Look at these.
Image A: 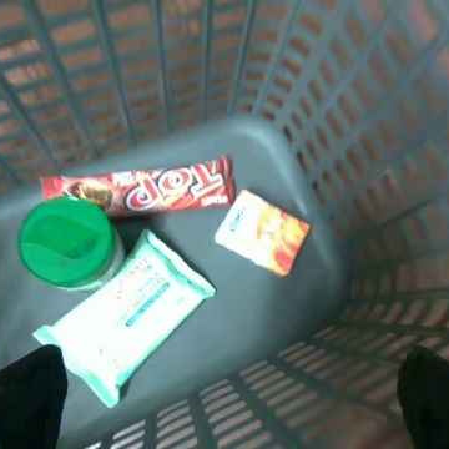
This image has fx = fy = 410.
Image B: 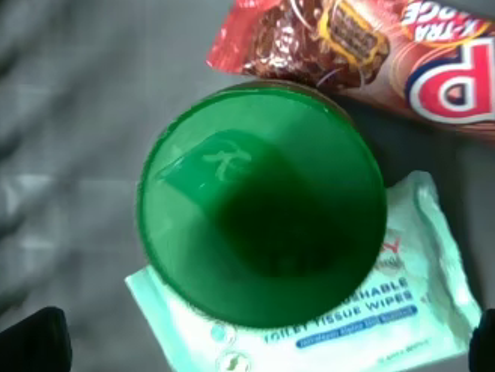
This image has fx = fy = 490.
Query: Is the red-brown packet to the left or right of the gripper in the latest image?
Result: Right
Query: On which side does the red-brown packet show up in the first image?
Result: Left
